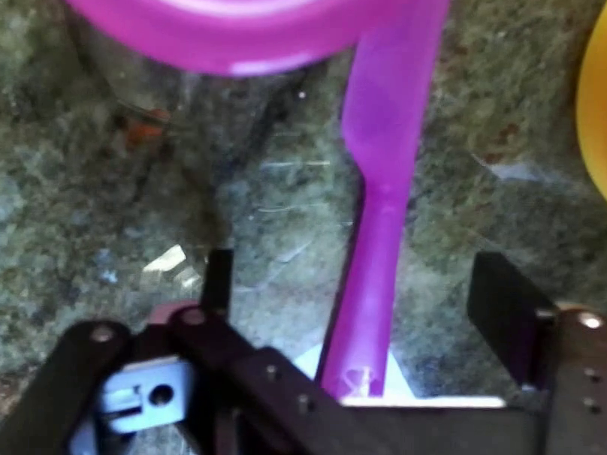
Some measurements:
Which one is more in the foreground, pixel [557, 286] or the purple knife @ [390, 170]?
[A] pixel [557, 286]
[B] the purple knife @ [390, 170]
B
Given pixel [268, 101] and pixel [417, 243], return the one closer to the camera.
[A] pixel [417, 243]
[B] pixel [268, 101]
B
Tell me the distance from the viewpoint to pixel [488, 82].
[A] 26.1 centimeters
[B] 15.9 centimeters
B
Pixel [513, 213] is how far from the camera?
[A] 5.4 centimeters
[B] 17.7 centimeters
[C] 9.7 centimeters
[D] 32.1 centimeters
B
How far does the camera sit from pixel [23, 155]?
[A] 8.5 centimeters
[B] 5.0 centimeters
[C] 14.4 centimeters
C
Pixel [158, 403] — depth?
[A] 6.6 centimeters
[B] 11.5 centimeters
[C] 3.8 centimeters
B
Next, the distance between the purple knife @ [390, 170] and pixel [488, 82].
[A] 2.0 centimeters
[B] 3.6 centimeters
B
